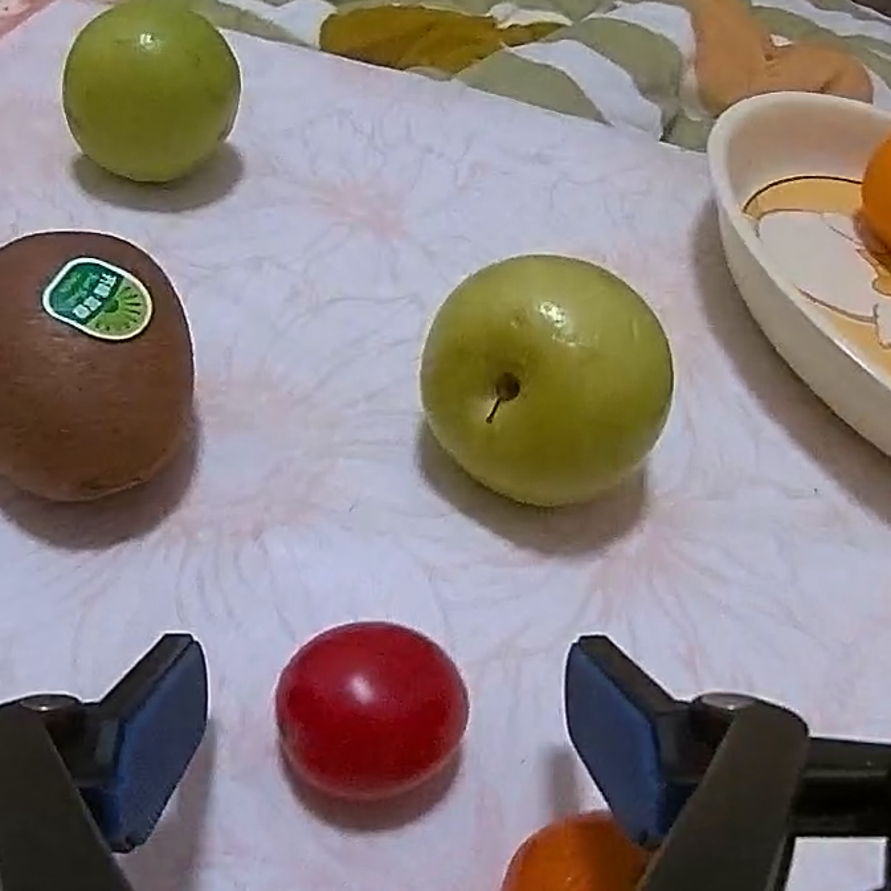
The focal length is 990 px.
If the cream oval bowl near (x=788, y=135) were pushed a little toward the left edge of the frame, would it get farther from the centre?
No.
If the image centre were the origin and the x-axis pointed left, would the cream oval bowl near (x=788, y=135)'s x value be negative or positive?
Negative.
